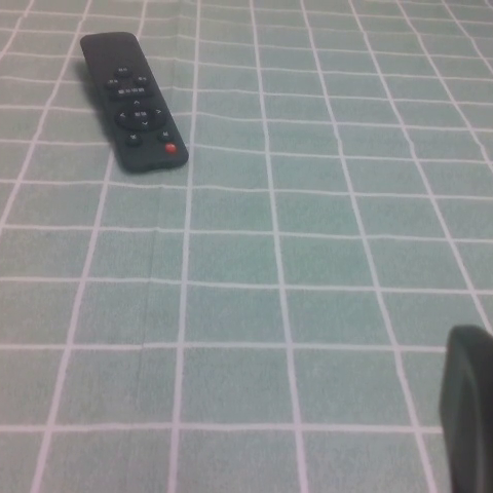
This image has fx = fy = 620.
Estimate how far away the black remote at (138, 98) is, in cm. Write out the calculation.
Physical span ≈ 4.2 cm
Endpoints: (104, 110), (161, 91)
Apparent span = sqrt((161 - 104)^2 + (110 - 91)^2) = 60 px
Depth = focal length * physical span / apparent span = 620 * 4.2 / 60 = 43.4 cm
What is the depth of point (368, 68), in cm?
52.1
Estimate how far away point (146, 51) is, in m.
0.508
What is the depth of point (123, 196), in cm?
36.9
